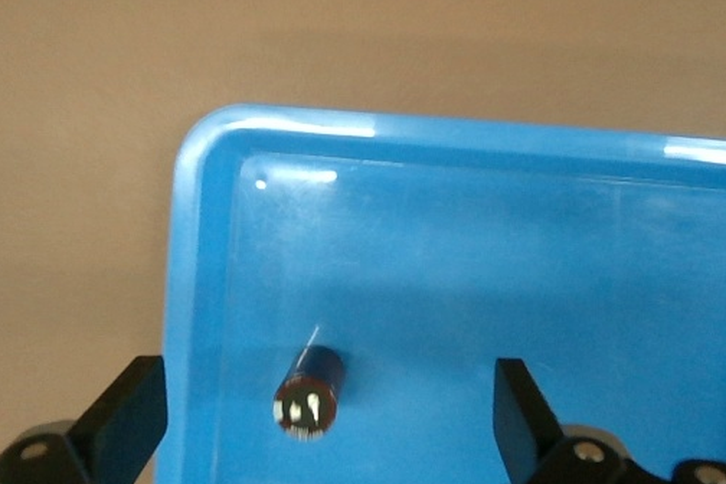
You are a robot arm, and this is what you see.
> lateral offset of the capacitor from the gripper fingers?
left 0.014 m
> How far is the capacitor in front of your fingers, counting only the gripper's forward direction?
0.083 m
